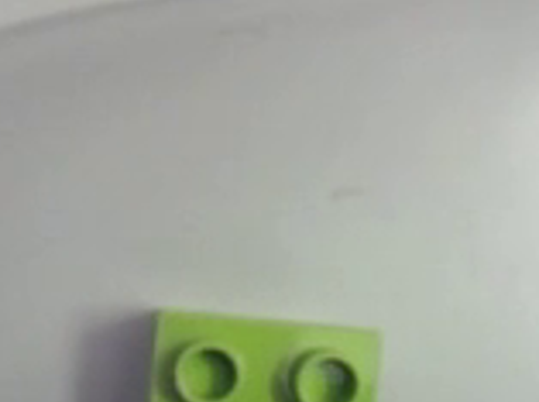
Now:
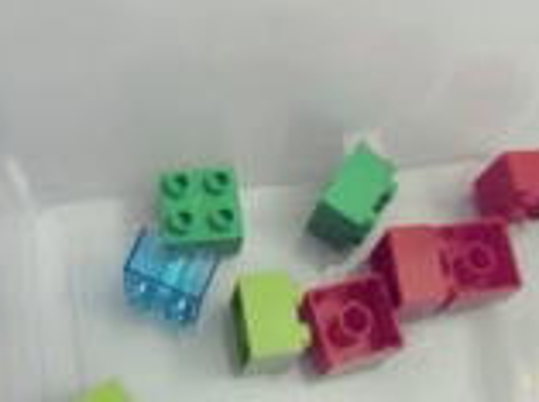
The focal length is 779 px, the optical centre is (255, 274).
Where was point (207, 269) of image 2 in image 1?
out of view
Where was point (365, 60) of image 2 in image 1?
out of view
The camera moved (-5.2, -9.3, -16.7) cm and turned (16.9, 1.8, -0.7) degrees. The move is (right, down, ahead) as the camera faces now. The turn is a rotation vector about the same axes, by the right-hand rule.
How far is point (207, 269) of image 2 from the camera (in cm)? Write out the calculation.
Same point in image 1: out of view, so can't triangulate
Estimated depth ≈ 30.0 cm
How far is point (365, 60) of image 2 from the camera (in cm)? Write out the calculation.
Same point in image 1: out of view, so can't triangulate
Estimated depth ≈ 25.4 cm
